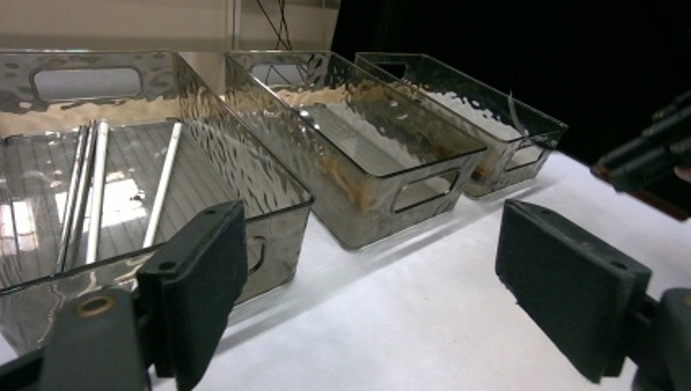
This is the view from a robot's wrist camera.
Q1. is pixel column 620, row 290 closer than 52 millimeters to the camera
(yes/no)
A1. No

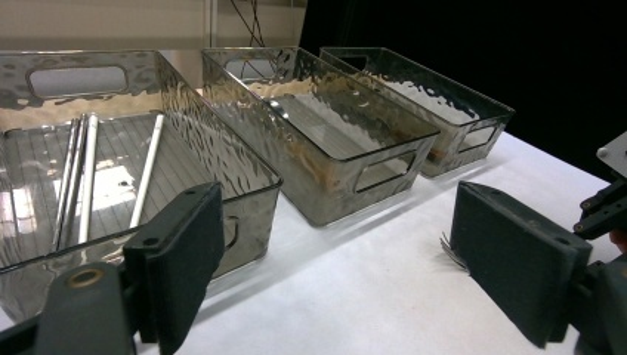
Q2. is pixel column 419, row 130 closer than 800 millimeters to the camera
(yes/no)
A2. Yes

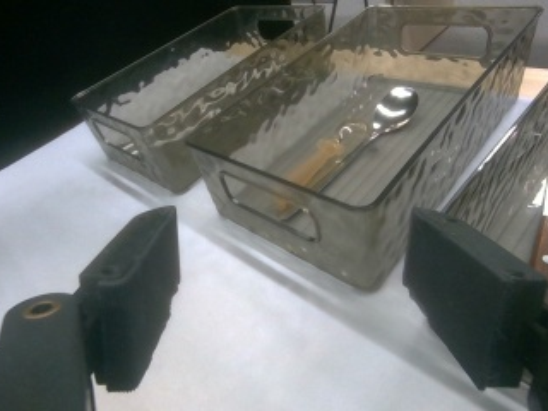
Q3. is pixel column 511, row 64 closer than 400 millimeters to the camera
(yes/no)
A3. Yes

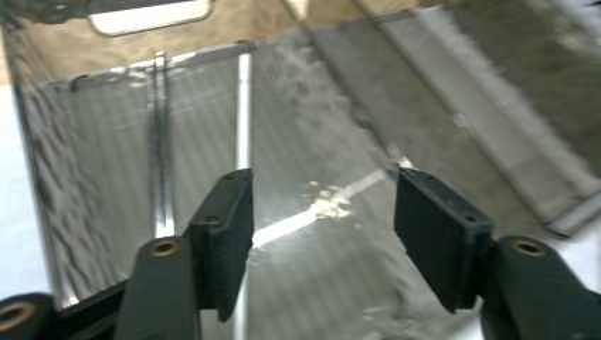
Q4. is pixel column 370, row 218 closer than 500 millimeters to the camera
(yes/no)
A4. Yes

